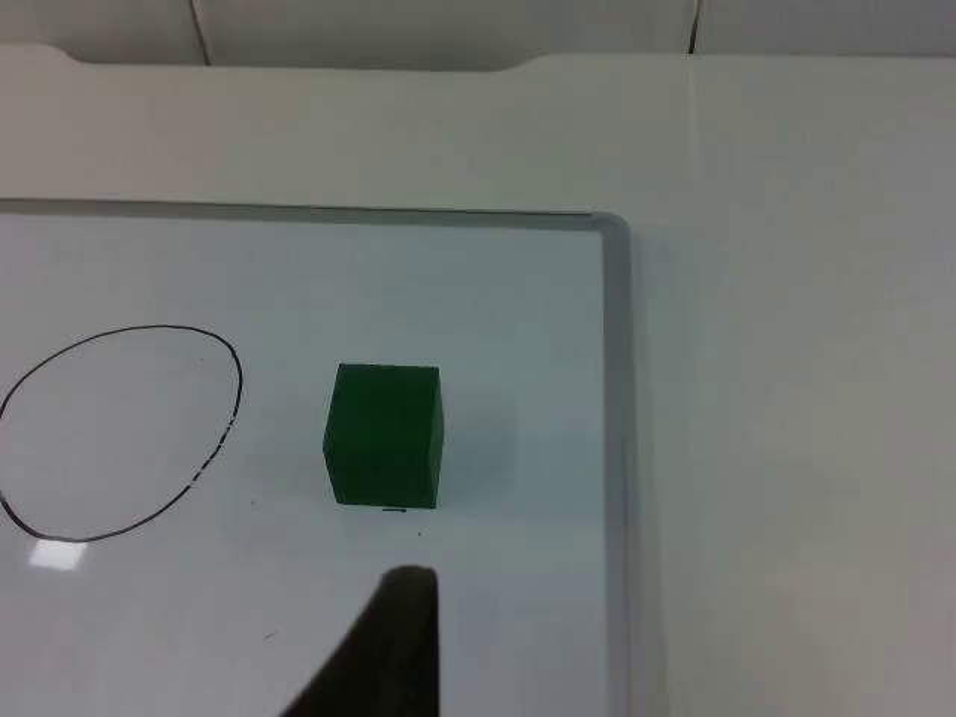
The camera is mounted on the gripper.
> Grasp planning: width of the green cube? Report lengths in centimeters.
5.5 centimetres
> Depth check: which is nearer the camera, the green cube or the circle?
the green cube
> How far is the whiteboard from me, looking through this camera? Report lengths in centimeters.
40.3 centimetres
